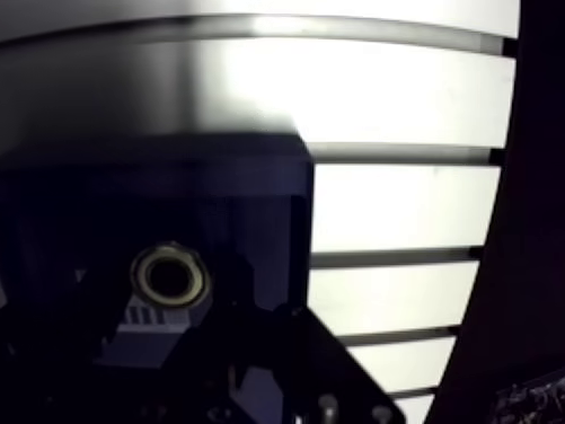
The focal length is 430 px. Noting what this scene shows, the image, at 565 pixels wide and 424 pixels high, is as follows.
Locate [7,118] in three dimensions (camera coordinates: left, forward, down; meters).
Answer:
(0.113, 0.150, -0.040)

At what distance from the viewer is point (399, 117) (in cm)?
16.7

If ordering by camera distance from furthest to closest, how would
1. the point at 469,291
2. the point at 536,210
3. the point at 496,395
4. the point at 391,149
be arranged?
the point at 496,395 > the point at 536,210 > the point at 469,291 > the point at 391,149

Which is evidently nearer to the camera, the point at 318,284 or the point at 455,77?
the point at 455,77

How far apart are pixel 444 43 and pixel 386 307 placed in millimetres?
127

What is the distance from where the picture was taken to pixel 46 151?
14.8 cm

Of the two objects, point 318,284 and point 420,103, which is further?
point 318,284

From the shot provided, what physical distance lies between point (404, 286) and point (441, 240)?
0.029 metres

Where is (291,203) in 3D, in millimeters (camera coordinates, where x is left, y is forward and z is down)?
(-3, 170, -3)

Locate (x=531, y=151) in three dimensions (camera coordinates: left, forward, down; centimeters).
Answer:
(-82.0, 124.0, -20.0)

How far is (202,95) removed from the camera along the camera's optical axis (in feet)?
0.513

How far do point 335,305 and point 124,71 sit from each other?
141 mm

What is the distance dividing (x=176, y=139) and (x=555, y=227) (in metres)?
1.621

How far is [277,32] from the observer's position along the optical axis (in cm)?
15.5

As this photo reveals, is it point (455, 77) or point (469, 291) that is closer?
point (455, 77)

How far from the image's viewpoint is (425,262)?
201 mm

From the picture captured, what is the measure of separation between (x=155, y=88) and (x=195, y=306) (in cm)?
9.0

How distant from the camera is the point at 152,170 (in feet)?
0.453

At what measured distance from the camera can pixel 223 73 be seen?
0.506ft

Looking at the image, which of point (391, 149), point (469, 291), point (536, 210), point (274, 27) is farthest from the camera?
point (536, 210)

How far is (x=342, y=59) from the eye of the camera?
0.156 metres

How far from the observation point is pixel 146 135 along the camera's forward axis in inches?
6.32

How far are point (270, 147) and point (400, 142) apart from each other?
5.8 centimetres
